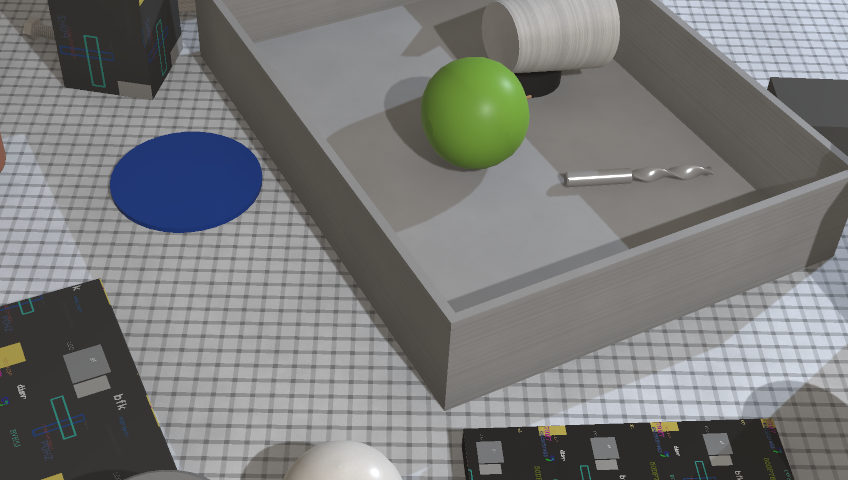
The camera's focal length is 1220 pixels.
- Does the bolt at (37, 29) lie beyond 170 cm of the camera? Reply YES or NO.
= NO
- Estimate, in the real 3D scene, the distance from the cup at (551, 34) to the coaster at (186, 182). Report lengths in centimetres. Digits only.
= 27.9
- how far apart pixel (133, 80) and the bolt at (37, 29)
Report lengths in centimetres. Digits only.
= 11.5
